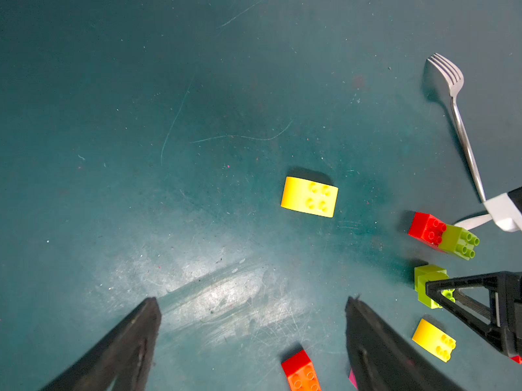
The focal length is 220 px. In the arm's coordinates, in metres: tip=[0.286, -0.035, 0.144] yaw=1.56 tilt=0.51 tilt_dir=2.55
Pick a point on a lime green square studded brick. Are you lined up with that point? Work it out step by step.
Lime green square studded brick: pixel (458, 243)
Spot straight below the gripper: (215, 235)
Offset right in the image ≈ 0.289 m
Offset up in the image ≈ -0.022 m
Image right, in the arm's axes = (cos(yaw), sin(yaw)) = (cos(1.56), sin(1.56)) = (0.011, 1.000)
Image up, in the arm's axes = (-sin(yaw), cos(yaw)) = (-1.000, 0.011)
Move = offset right × image right + offset up × image up = 0.289 × (0.011, 1.000) + (-0.022) × (-1.000, 0.011) = (0.025, 0.289) m
Goal = tip + move = (0.286, -0.035) + (0.025, 0.289) = (0.311, 0.254) m
Distance to move = √(0.025² + 0.289²) = 0.290 m
Lined up (within 0.02 m)? 0.290 ≥ 0.02, so no
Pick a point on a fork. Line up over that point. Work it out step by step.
Fork: pixel (450, 71)
Spot straight below the gripper: (215, 235)
Offset right in the image ≈ 0.299 m
Offset up in the image ≈ 0.182 m
Image right, in the arm's axes = (cos(yaw), sin(yaw)) = (cos(1.56), sin(1.56)) = (0.011, 1.000)
Image up, in the arm's axes = (-sin(yaw), cos(yaw)) = (-1.000, 0.011)
Move = offset right × image right + offset up × image up = 0.299 × (0.011, 1.000) + 0.182 × (-1.000, 0.011) = (-0.179, 0.301) m
Goal = tip + move = (0.286, -0.035) + (-0.179, 0.301) = (0.107, 0.266) m
Distance to move = √((-0.179)² + 0.301²) = 0.350 m
Lined up already (within 0.02 m)? 0.350 ≥ 0.02, so no
